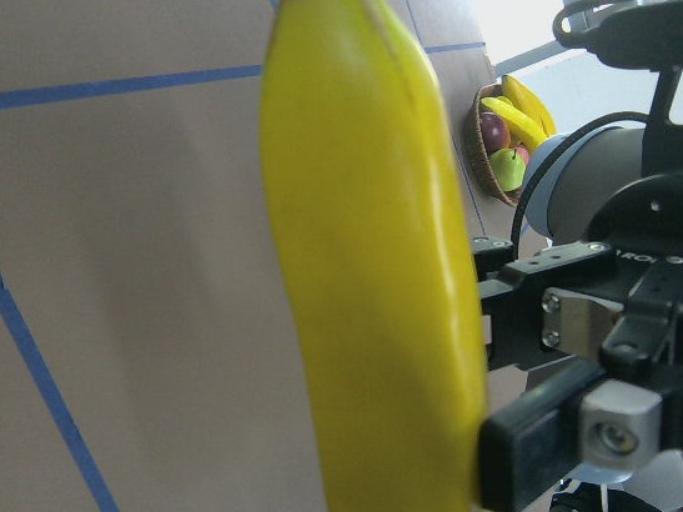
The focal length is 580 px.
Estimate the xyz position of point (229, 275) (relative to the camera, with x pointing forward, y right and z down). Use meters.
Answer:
(0.481, -0.093, 0.016)

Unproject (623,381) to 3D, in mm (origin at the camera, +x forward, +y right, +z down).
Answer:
(143, 71, 31)

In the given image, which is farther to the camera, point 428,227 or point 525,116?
point 525,116

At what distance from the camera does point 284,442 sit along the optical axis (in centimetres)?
49.2

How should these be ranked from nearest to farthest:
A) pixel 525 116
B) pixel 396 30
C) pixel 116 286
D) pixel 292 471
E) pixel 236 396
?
pixel 396 30, pixel 116 286, pixel 236 396, pixel 292 471, pixel 525 116

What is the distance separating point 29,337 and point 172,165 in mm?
174

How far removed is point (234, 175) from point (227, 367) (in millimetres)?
168

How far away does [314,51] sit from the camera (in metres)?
0.114

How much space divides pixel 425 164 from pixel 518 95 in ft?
3.514

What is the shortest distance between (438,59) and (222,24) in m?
0.558

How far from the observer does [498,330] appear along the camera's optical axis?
207 mm

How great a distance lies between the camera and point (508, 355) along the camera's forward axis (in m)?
0.212

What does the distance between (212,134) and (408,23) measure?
54.9 cm

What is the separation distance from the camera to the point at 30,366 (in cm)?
33.4

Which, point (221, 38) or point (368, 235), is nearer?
point (368, 235)

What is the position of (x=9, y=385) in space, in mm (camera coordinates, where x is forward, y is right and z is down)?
(323, -183, 72)

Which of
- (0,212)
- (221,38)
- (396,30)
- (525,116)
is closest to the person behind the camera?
(396,30)

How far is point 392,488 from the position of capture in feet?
0.446

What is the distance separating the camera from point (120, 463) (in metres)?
0.367

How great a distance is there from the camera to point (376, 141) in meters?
0.119

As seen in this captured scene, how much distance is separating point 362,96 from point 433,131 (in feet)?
0.059

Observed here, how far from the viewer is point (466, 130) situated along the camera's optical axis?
102.9cm
